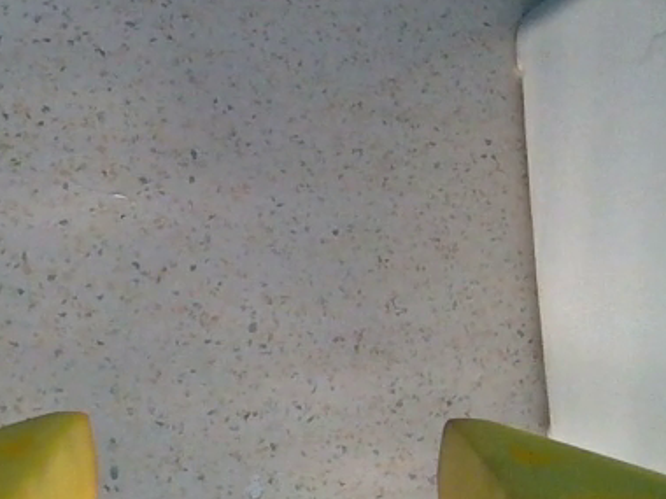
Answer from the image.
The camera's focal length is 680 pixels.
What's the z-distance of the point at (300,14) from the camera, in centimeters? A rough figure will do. 34 centimeters
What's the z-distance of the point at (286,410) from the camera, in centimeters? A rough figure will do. 32 centimeters
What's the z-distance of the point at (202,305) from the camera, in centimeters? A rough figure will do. 30 centimeters
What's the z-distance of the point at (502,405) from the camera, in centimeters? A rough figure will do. 37 centimeters
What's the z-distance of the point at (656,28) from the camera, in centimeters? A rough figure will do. 31 centimeters
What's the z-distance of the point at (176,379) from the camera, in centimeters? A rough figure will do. 29 centimeters
